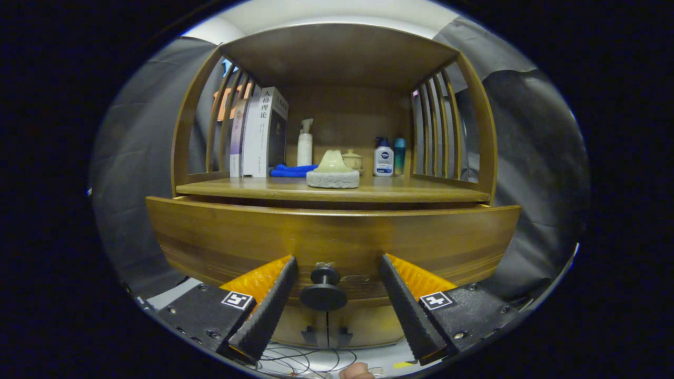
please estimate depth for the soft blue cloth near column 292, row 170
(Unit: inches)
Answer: 15.7
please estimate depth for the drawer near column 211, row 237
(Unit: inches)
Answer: 5.2
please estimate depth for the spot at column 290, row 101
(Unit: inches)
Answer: 20.2
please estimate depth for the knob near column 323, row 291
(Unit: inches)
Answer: 4.0
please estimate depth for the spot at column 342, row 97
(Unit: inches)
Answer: 20.6
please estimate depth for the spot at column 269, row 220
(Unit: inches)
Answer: 5.2
